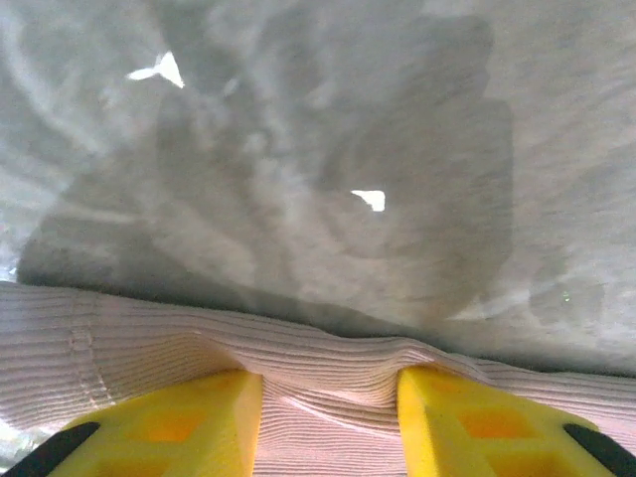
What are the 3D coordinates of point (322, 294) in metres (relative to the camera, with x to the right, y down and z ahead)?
(0.000, 0.010, 0.072)

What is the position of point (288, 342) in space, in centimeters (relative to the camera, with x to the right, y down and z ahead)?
(-0.7, 2.0, 7.6)

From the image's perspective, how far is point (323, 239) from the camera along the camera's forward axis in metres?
0.063

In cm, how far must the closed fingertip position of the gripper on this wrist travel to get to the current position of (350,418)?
1.0

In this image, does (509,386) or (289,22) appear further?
(509,386)

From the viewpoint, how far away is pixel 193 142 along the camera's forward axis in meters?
0.051

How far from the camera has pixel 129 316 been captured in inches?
2.85

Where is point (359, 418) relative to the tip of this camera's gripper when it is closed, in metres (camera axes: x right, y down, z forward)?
(0.008, 0.009, 0.001)

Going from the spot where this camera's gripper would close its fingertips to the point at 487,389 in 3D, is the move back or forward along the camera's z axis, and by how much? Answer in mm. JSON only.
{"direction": "back", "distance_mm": 18}

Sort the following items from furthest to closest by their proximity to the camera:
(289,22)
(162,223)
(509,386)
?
1. (509,386)
2. (162,223)
3. (289,22)

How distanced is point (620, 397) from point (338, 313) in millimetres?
70

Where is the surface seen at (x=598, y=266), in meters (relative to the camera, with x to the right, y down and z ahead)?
(0.047, 0.005, 0.065)

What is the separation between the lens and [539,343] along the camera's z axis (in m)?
0.082

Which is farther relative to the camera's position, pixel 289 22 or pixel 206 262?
pixel 206 262

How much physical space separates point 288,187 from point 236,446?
50 millimetres

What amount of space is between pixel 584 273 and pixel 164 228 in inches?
2.80

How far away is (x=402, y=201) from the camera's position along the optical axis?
2.24 inches

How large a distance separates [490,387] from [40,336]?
0.293 feet

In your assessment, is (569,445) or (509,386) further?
(509,386)

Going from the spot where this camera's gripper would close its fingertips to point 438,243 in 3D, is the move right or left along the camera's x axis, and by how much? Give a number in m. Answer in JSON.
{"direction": "right", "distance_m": 0.017}

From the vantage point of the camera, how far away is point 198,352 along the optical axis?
2.98 inches

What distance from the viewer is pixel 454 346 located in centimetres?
8.4

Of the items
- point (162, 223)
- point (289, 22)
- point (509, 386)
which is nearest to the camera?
point (289, 22)

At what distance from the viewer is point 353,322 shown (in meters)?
0.078

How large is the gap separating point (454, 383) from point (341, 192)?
0.048 m

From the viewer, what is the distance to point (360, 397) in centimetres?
8.8

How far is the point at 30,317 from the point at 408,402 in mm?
74
